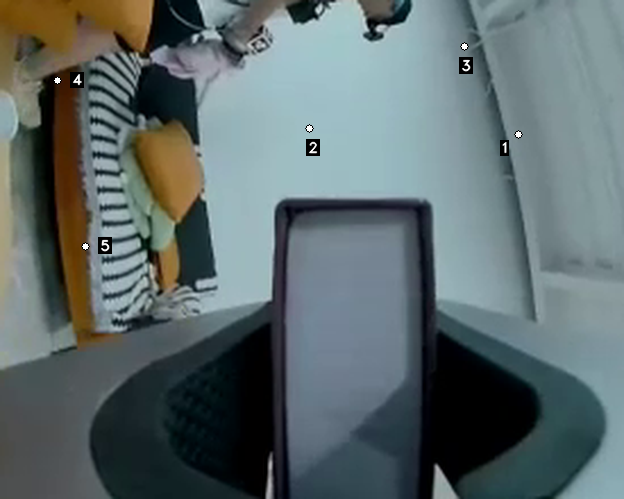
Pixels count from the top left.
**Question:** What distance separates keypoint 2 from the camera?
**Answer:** About 1.93 m.

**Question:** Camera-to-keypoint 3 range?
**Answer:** About 2.06 m.

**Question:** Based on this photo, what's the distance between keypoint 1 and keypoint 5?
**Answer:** About 2.53 m.

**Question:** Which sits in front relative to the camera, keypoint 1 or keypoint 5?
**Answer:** Keypoint 5.

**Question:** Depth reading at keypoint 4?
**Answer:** About 1.05 m.

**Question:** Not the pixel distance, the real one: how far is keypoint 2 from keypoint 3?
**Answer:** About 1.38 m.

